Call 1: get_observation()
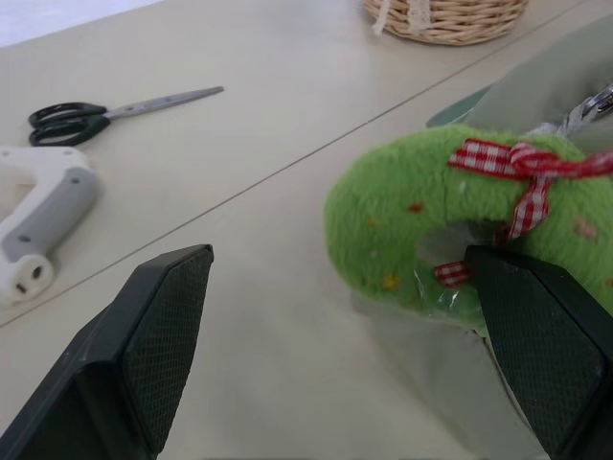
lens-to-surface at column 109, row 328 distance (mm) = 62
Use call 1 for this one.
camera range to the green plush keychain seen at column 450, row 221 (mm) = 89
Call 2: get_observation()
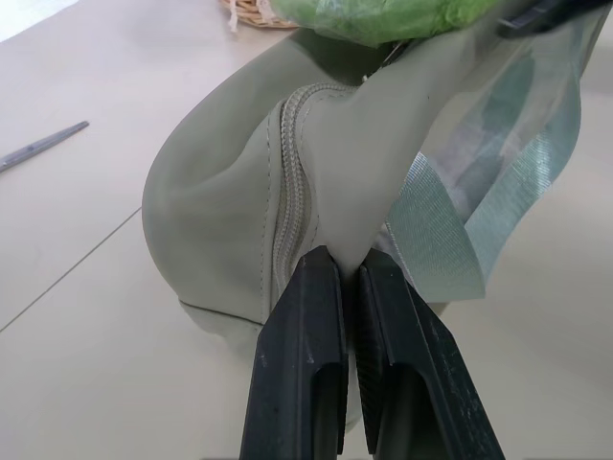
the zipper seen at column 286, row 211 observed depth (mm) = 102
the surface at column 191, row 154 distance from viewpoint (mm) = 111
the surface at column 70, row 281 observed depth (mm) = 257
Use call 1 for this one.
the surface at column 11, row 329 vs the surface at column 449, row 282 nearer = surface at column 449, row 282
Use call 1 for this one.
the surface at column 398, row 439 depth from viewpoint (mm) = 175
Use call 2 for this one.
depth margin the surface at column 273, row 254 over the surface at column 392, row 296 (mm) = 40
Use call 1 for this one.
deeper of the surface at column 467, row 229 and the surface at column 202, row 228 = surface at column 202, row 228
